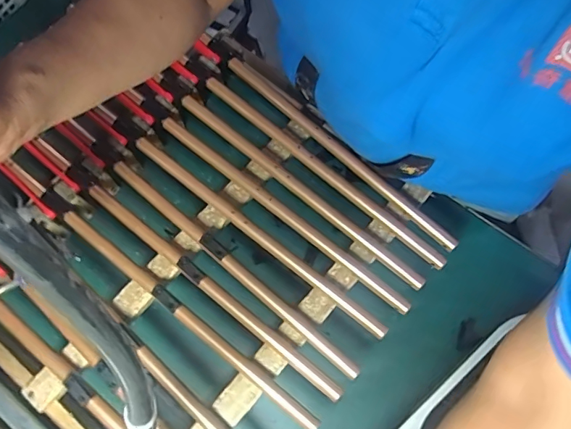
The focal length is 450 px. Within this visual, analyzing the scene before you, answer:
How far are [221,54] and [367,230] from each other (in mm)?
307

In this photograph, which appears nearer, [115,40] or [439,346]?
[115,40]

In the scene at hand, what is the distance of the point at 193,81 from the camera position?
59.9 centimetres

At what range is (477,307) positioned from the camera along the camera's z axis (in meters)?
0.565

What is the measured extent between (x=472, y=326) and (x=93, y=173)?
19.94 inches

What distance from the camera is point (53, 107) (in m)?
0.302

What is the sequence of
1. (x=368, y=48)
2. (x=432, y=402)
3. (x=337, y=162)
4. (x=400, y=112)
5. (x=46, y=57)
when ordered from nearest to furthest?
(x=46, y=57)
(x=368, y=48)
(x=400, y=112)
(x=432, y=402)
(x=337, y=162)

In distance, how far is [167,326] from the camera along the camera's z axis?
0.553 meters

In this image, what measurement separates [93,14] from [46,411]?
408mm

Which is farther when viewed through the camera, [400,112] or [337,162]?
[337,162]

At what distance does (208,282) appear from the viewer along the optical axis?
0.506m

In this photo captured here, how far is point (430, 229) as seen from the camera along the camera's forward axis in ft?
1.795

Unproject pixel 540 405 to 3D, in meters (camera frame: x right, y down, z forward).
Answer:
(0.152, 0.113, 0.270)

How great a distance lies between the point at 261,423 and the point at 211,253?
218 millimetres

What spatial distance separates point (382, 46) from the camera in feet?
1.028

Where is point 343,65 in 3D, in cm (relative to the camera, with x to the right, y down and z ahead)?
(4.9, -12.4, 37.9)

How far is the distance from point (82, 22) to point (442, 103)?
25.9 centimetres

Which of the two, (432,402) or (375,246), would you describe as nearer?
(432,402)

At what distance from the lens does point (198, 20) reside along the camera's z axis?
40.4 centimetres

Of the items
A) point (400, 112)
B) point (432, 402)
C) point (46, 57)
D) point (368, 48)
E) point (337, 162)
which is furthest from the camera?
point (337, 162)

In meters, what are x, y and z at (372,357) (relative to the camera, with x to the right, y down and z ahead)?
(0.107, 0.177, 0.561)

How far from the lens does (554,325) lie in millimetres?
254
